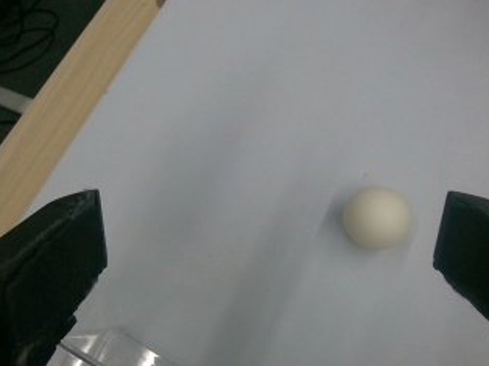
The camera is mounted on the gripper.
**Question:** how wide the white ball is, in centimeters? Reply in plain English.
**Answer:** For the white ball, the width is 4.1 cm.

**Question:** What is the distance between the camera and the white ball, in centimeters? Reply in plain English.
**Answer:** The white ball lies at roughly 20.1 cm from the camera.

